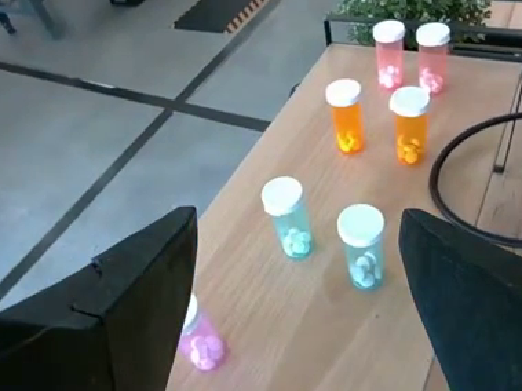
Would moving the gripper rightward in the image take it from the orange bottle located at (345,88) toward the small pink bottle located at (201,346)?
No.
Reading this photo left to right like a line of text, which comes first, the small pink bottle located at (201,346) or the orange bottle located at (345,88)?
The small pink bottle.
